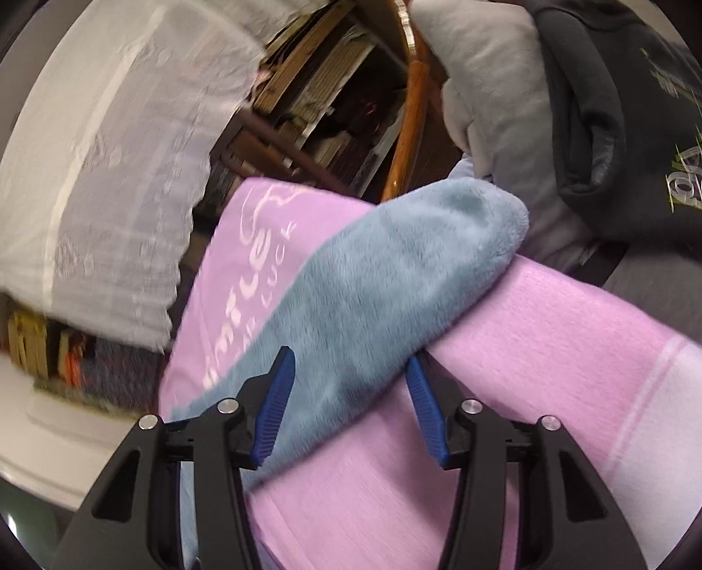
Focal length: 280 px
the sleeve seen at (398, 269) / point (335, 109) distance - 50.0 in.
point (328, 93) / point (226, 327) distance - 42.3 in.
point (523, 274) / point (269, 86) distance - 44.6 in.
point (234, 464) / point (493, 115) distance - 9.9 in.
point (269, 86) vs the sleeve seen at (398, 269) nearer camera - The sleeve seen at (398, 269).
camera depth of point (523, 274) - 3.9 in.
